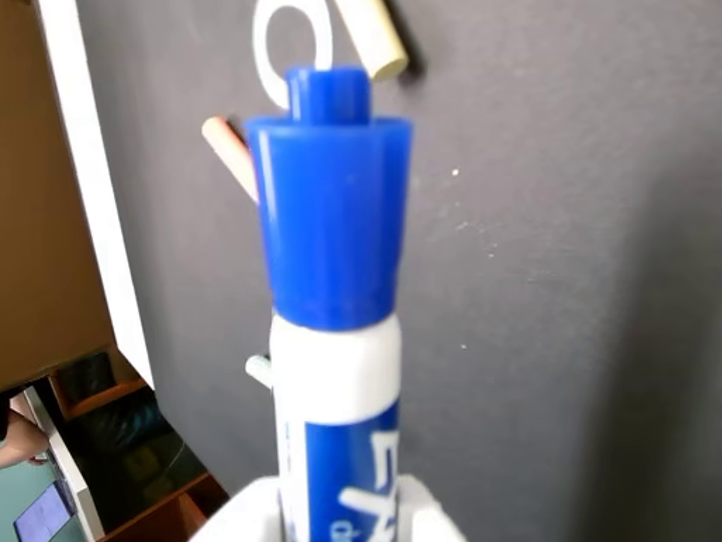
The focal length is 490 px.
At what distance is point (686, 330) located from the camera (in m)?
0.093

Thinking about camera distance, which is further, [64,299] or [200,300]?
[64,299]

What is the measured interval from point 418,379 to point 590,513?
0.185 feet

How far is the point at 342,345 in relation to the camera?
66 mm

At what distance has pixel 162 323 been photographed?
12.83 inches

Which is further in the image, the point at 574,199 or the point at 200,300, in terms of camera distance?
the point at 200,300

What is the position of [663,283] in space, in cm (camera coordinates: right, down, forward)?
(5.8, 0.2, 9.3)

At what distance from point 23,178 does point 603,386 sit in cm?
48.9

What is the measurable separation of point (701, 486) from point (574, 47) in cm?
9.1

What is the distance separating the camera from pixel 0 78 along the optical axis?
0.396 meters

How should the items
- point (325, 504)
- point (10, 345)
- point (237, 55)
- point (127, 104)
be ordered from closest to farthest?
point (325, 504), point (237, 55), point (127, 104), point (10, 345)

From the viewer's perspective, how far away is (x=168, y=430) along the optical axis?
1.695 m

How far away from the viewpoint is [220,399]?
0.288m

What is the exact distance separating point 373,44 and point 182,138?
0.457 feet

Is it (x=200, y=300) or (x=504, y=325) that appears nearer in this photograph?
(x=504, y=325)

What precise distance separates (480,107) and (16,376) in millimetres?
543

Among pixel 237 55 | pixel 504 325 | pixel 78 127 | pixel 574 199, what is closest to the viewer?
pixel 574 199

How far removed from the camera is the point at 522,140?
0.346 ft

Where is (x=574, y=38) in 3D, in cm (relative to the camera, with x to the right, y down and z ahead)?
(4.0, -4.4, 9.2)

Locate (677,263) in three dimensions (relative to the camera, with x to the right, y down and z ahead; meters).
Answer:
(0.059, -0.001, 0.091)

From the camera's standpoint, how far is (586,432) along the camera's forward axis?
11.6cm

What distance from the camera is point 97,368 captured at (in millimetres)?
1461

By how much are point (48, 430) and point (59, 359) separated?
1.159 m
